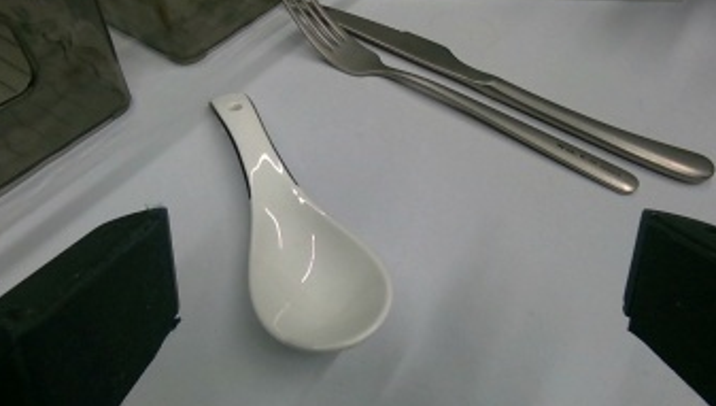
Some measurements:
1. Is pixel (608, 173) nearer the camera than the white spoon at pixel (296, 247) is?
no
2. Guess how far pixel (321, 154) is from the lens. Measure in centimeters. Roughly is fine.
20 cm
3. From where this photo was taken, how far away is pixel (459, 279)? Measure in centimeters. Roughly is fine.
17 cm
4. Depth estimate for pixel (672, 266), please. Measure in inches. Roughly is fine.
3 in
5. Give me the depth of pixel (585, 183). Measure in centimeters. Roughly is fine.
20 cm
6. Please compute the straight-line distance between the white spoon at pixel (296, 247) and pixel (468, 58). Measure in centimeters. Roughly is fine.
15 cm
